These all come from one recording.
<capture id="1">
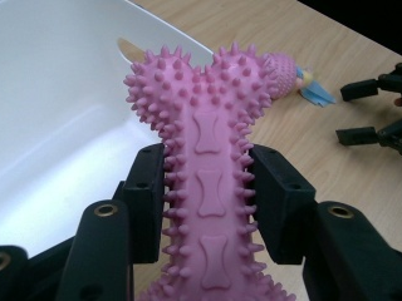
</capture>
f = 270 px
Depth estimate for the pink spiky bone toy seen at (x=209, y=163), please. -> 8.2 centimetres.
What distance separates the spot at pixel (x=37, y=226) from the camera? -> 24.5 centimetres.
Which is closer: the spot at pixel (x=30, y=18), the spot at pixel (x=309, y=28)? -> The spot at pixel (x=30, y=18).
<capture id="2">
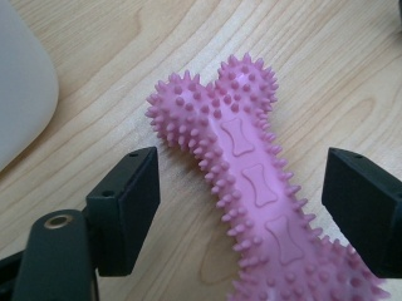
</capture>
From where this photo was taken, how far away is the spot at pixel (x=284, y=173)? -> 8.5 centimetres.
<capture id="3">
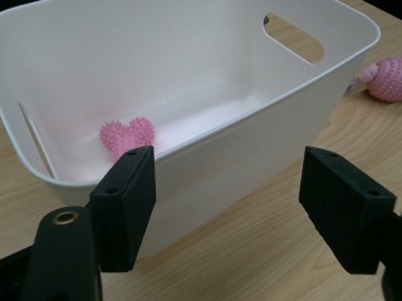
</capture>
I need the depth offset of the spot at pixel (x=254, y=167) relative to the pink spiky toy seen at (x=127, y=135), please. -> -5.9 centimetres.
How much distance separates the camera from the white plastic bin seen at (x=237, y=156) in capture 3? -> 17.8 centimetres.
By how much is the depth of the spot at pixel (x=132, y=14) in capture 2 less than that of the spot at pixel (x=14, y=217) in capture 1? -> 8.6 centimetres.
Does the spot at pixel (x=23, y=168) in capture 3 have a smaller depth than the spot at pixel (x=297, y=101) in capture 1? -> Yes.
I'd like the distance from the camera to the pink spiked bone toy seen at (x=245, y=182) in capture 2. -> 8.9 centimetres.
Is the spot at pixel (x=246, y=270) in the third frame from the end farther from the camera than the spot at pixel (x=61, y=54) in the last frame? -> No.
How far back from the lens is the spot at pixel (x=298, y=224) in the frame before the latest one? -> 7.8 centimetres.
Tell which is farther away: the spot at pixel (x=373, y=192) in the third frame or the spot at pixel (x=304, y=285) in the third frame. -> The spot at pixel (x=304, y=285) in the third frame.
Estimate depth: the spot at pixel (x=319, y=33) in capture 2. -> 15.2 centimetres.
